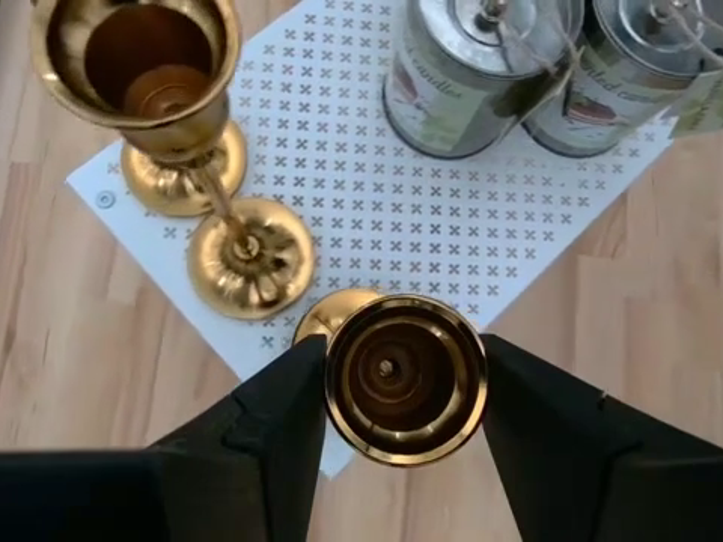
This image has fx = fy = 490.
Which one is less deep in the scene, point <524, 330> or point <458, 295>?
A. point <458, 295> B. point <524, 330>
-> A
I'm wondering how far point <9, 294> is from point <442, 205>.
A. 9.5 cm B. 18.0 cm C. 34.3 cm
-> C
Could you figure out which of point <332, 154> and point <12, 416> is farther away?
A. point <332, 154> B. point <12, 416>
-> B
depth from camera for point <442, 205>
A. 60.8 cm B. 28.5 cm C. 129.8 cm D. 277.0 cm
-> B
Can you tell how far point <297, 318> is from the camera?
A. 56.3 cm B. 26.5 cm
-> B
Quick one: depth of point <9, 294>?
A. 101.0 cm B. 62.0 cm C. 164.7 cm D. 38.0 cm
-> D
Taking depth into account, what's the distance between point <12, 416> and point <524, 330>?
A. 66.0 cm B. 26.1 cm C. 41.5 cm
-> C
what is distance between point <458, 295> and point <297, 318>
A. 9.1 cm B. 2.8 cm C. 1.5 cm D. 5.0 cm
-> A
